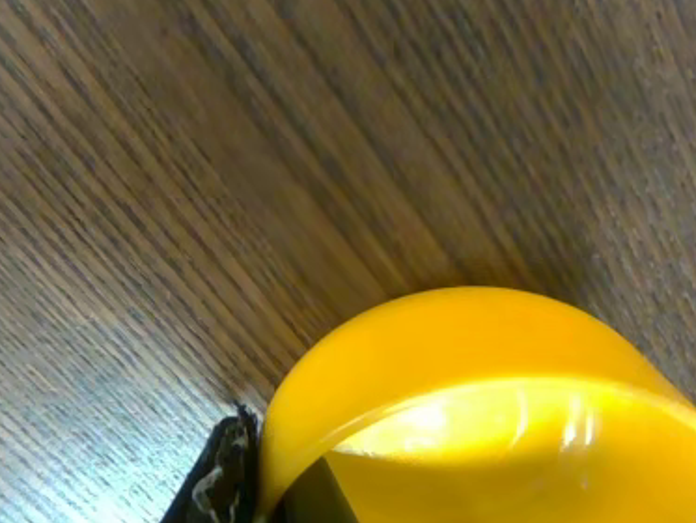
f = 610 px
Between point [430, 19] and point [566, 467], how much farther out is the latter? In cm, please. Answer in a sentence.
The depth gap between point [430, 19] and the farther point [566, 467] is 2.0 cm.
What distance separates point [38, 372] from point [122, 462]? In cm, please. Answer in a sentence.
Measured point to point, point [38, 372] and point [122, 462] are 2.2 cm apart.
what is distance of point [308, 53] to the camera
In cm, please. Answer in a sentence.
The distance between the camera and point [308, 53] comes out to 8.8 cm.
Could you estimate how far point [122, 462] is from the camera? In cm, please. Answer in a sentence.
The estimated depth of point [122, 462] from the camera is 10.3 cm.
